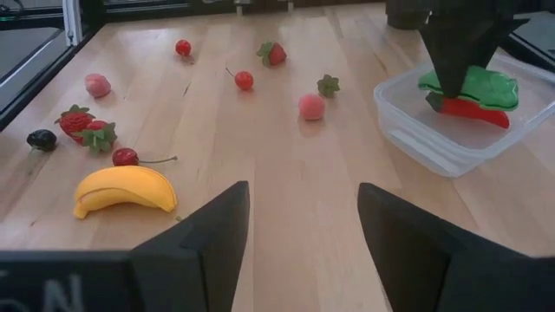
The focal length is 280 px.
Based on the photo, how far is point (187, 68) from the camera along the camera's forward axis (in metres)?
0.448

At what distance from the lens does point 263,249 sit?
8.97 inches

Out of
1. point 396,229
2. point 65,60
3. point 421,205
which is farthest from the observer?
point 65,60

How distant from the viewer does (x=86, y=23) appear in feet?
1.901

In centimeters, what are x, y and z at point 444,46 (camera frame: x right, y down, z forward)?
(16.0, -10.4, 26.3)

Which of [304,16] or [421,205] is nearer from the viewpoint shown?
[421,205]

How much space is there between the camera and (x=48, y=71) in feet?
1.524

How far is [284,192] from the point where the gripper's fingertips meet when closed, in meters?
0.158

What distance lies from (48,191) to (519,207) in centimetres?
44.6

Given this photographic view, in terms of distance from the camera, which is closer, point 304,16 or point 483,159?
point 483,159

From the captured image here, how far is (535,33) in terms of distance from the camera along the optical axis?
43.3cm

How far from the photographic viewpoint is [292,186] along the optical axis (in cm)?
27.1

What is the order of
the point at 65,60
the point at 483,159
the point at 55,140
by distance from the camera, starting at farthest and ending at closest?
the point at 65,60 > the point at 55,140 > the point at 483,159

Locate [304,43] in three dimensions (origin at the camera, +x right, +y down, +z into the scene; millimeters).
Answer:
(50, -194, 482)

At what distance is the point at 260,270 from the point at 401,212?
162 mm

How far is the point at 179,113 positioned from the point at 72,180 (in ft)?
0.458

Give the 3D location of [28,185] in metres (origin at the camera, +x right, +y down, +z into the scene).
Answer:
(-0.261, 0.031, 0.292)

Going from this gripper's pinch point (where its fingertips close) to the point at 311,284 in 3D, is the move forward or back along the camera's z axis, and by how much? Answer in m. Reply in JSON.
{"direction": "forward", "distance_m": 0.097}

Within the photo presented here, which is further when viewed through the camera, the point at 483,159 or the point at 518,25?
the point at 518,25

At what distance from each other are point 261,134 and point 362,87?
0.161 metres

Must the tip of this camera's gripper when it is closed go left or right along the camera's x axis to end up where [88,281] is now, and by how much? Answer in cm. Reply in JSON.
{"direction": "left", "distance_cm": 3.3}

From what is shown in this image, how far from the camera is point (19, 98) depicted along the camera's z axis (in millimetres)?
410

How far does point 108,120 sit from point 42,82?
188 millimetres

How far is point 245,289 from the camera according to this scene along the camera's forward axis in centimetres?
20.6

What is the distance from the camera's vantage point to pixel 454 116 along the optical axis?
323 millimetres

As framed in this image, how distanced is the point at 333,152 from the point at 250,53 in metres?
0.263

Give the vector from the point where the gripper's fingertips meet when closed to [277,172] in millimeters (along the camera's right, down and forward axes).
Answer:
(-10, -2, 175)
